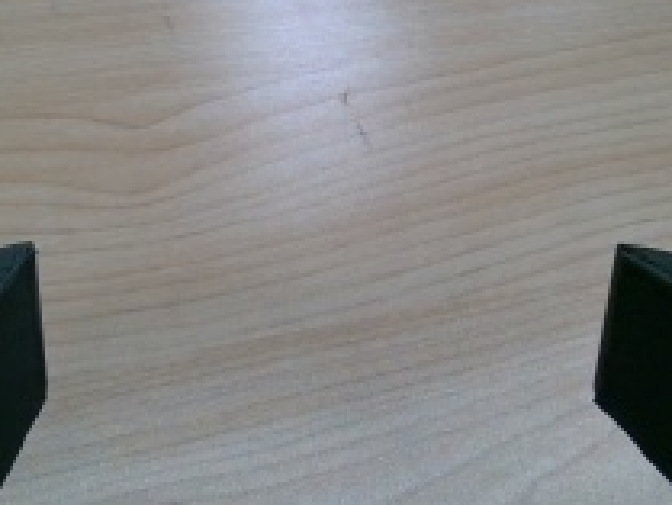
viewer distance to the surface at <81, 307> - 0.14 metres
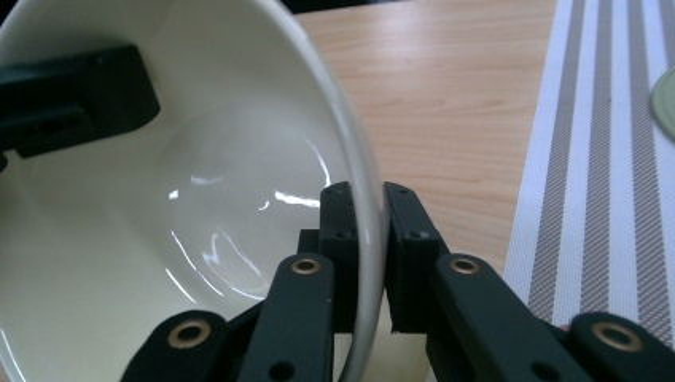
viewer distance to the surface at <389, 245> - 0.08 metres
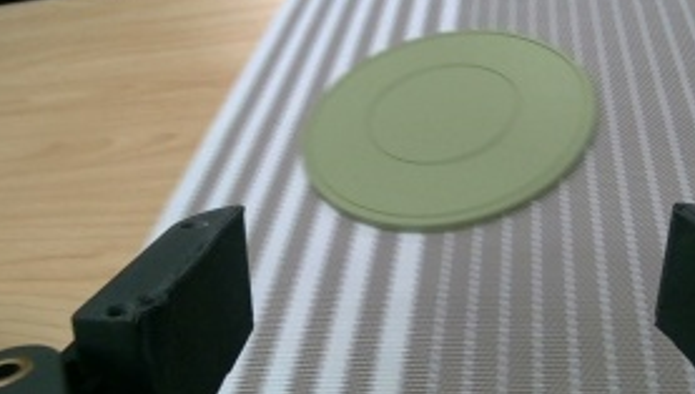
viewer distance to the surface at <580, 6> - 0.34 metres
